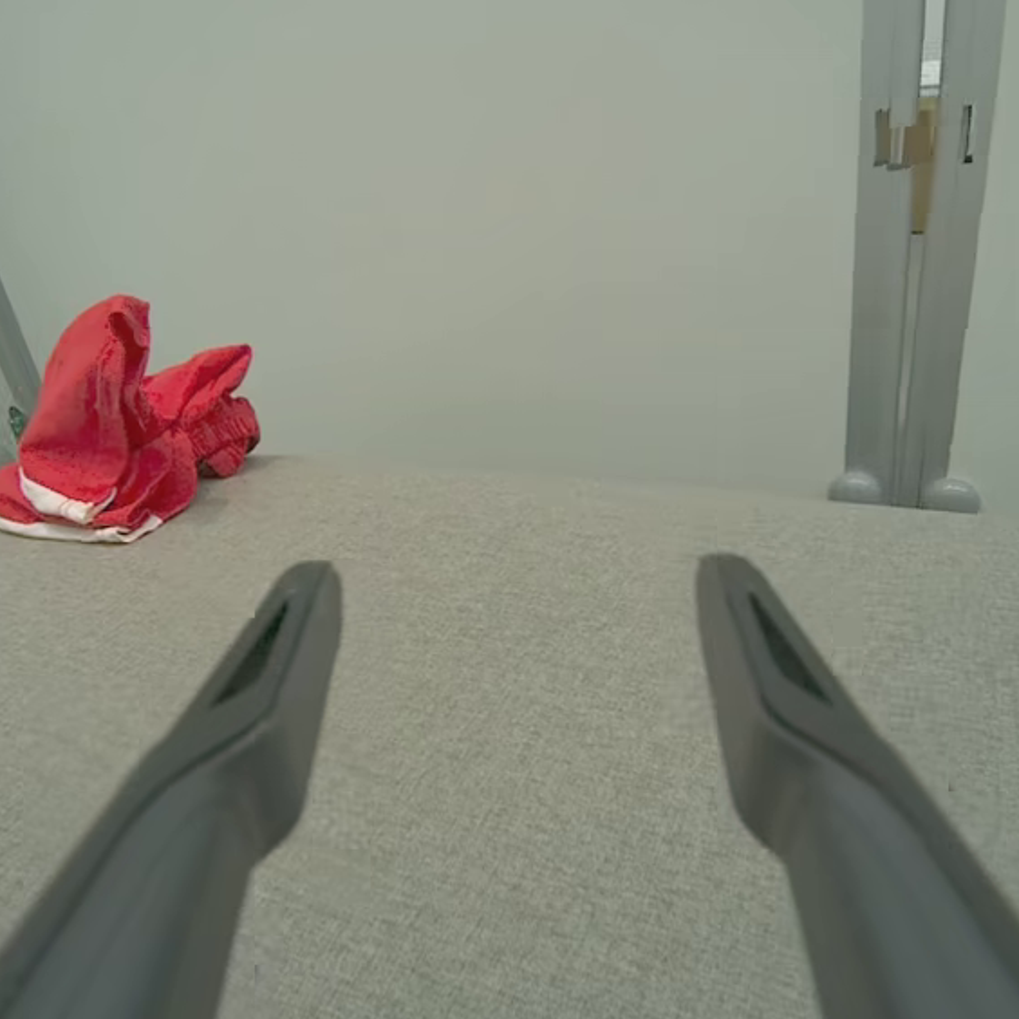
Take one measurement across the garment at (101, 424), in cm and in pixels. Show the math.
Actual span ≈ 9.8 cm
Edges: (40, 388), (199, 483)
Span in the image = √((199 − 40)² + (483 − 388)²) = 185 px
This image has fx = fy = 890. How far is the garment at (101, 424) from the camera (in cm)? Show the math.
Depth = focal length × actual span / span in the image = 890 × 9.8 / 185 = 47.1 cm
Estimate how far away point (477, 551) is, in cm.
41.1
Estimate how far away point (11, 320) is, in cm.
106.9
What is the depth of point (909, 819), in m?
0.073
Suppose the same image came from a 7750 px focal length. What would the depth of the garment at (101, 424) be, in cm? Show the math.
Depth = focal length × actual span / span in the image = 7750 × 9.8 / 185 = 410.5 cm
